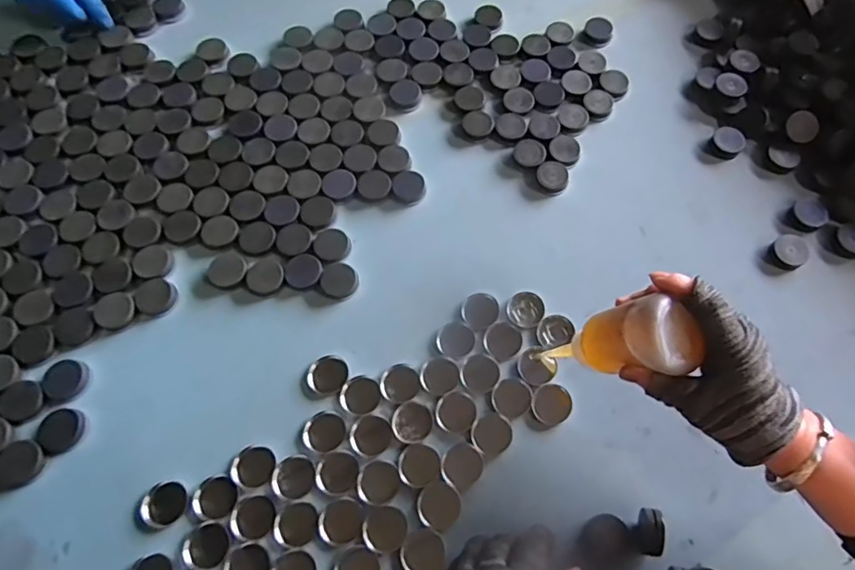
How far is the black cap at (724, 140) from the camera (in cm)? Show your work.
Endpoints: (707, 142), (746, 142)
Physical size ≈ 4.2 cm
Size in the image = 746 - 707 = 39 px
Focal length ≈ 550 px
Distance = focal length * physical size / size in the image = 550 * 4.2 / 39 = 59.2 cm
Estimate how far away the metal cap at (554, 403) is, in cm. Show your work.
Endpoints: (551, 383), (551, 428)
Physical size ≈ 3.8 cm
Size in the image = 428 - 383 = 45 px
Distance = focal length * physical size / size in the image = 550 * 3.8 / 45 = 46.4 cm
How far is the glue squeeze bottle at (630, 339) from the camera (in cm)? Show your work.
Endpoints: (535, 355), (704, 359)
Physical size ≈ 12.2 cm
Size in the image = sqrt((704 - 535)^2 + (359 - 355)^2) = 169 px
Distance = focal length * physical size / size in the image = 550 * 12.2 / 169 = 39.7 cm
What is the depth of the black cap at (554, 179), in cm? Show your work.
Endpoints: (534, 177), (569, 177)
Physical size ≈ 3.6 cm
Size in the image = 569 - 534 = 35 px
Distance = focal length * physical size / size in the image = 550 * 3.6 / 35 = 56.6 cm
